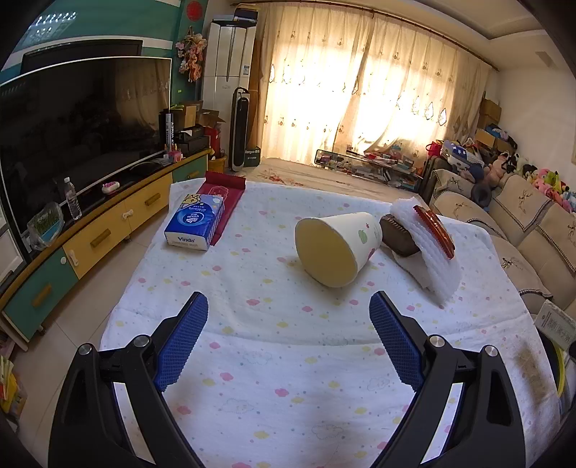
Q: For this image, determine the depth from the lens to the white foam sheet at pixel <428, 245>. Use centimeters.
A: Roughly 22.4 centimetres.
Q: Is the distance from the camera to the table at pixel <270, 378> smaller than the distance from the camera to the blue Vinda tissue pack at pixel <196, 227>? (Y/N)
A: Y.
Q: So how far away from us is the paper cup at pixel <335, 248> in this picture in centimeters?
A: Roughly 19.6 centimetres.
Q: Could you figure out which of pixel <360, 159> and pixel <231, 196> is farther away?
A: Pixel <360, 159>.
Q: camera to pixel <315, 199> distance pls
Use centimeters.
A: Roughly 32.8 centimetres.
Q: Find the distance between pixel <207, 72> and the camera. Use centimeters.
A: Roughly 170.5 centimetres.
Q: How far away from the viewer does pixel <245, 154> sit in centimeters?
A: Roughly 246.2 centimetres.
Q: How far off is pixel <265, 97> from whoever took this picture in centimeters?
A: Roughly 228.5 centimetres.
